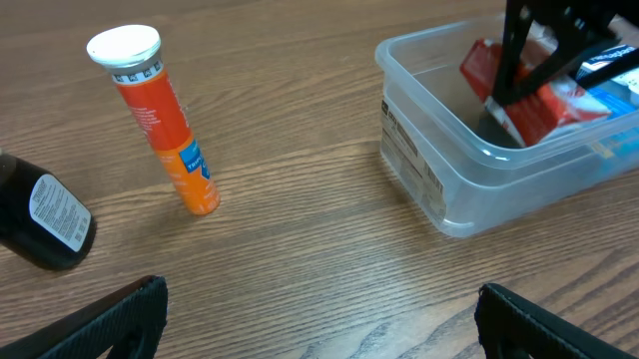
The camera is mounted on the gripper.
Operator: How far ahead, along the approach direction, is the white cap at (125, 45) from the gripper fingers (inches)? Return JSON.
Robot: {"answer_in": 4.0}
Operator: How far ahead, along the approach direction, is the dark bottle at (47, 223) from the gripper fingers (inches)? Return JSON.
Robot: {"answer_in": 3.9}
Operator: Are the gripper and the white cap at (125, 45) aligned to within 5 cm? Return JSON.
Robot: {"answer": false}
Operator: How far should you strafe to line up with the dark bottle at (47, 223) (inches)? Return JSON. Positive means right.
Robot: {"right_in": -6.8}
